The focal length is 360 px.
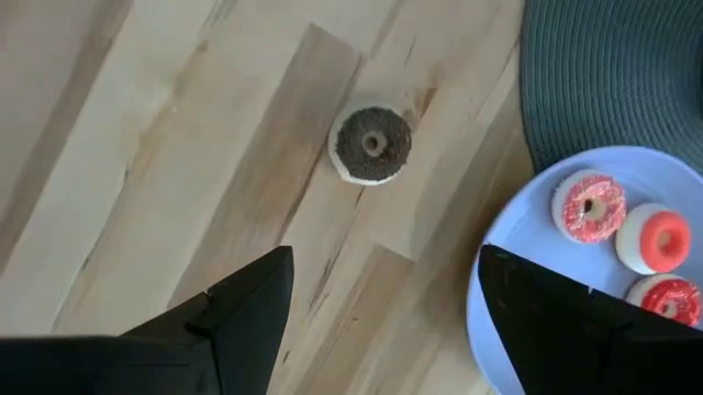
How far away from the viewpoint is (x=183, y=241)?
0.223m

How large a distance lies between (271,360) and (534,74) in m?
0.241

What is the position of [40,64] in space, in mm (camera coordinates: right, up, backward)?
(-176, 75, -198)

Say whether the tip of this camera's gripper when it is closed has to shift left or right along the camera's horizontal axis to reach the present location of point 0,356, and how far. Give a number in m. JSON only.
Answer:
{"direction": "left", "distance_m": 0.045}

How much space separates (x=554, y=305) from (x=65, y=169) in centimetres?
25.2

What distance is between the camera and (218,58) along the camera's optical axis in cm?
21.1

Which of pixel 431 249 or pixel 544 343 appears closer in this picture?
pixel 544 343

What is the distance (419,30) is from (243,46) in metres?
0.108

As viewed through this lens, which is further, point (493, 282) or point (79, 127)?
point (79, 127)

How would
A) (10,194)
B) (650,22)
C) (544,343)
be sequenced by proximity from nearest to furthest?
1. (544,343)
2. (10,194)
3. (650,22)

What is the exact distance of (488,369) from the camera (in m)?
0.250

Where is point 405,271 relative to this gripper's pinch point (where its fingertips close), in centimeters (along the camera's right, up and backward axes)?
(2.5, -3.2, -13.9)

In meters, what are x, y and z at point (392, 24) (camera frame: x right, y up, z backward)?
(0.023, 0.108, -0.220)

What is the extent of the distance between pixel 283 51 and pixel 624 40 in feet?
0.769

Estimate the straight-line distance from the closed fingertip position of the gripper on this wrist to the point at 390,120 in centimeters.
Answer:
12.3

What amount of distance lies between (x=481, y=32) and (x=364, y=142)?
107 millimetres

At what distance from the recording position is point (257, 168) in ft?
0.731

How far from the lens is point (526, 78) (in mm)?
238

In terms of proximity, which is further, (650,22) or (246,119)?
(650,22)

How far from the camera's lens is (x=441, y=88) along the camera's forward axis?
231mm

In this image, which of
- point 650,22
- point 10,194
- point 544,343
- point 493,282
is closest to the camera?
point 544,343

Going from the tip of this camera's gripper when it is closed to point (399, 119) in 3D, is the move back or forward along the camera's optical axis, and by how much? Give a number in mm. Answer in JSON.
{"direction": "forward", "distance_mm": 103}

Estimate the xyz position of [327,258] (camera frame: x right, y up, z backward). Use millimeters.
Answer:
(-18, -40, -239)

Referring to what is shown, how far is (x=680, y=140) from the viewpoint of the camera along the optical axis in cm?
26.4

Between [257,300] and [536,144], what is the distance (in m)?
0.231

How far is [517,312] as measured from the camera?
0.085 meters

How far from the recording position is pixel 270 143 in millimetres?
222
